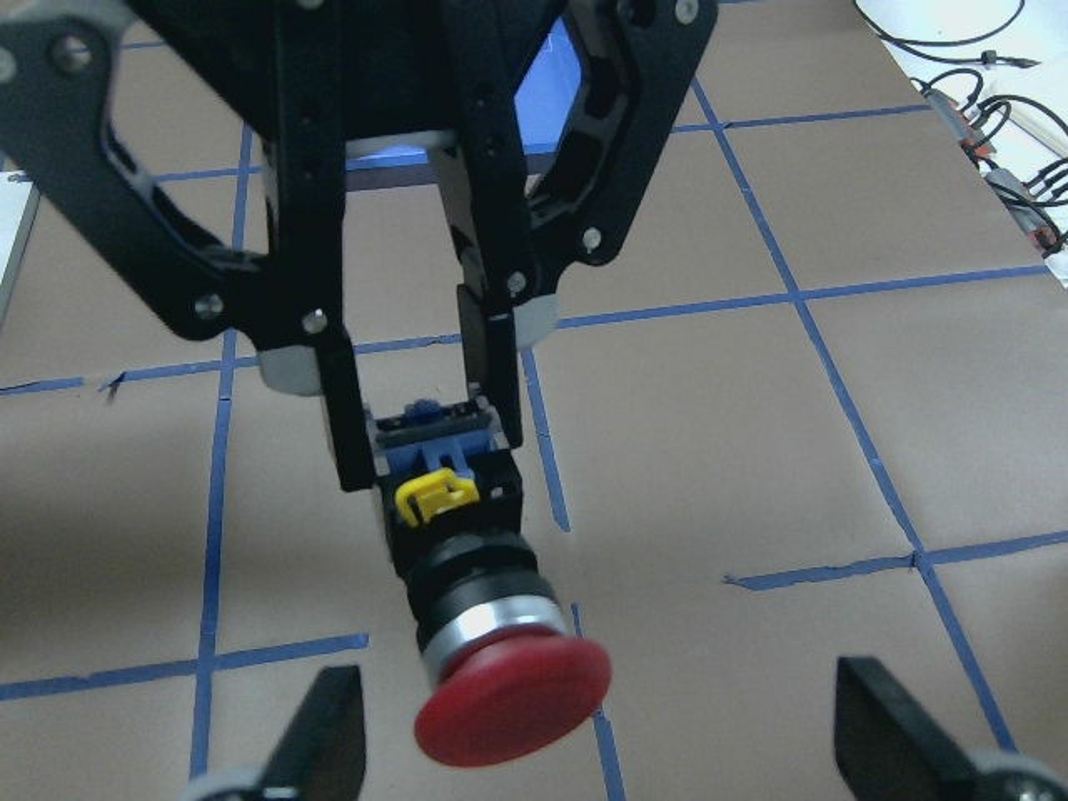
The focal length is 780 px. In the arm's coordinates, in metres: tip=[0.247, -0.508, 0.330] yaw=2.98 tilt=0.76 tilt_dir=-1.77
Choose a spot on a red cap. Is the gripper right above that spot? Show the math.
Red cap: pixel (509, 716)
Spot straight below the gripper: (593, 689)
Offset right in the image ≈ -0.017 m
Offset up in the image ≈ -0.005 m
Image right, in the arm's axes = (cos(yaw), sin(yaw)) = (cos(2.98), sin(2.98)) = (-0.987, 0.161)
Image up, in the arm's axes = (-sin(yaw), cos(yaw)) = (-0.161, -0.987)
Move = offset right * image right + offset up * image up = -0.017 * (-0.987, 0.161) + (-0.005) * (-0.161, -0.987) = (0.018, 0.002) m
New position = tip + move = (0.247, -0.508) + (0.018, 0.002) = (0.265, -0.506) m
Distance to move = sqrt(0.018^2 + 0.002^2) = 0.018 m
Lined up (within 0.02 m)? 0.018 < 0.02, so yes
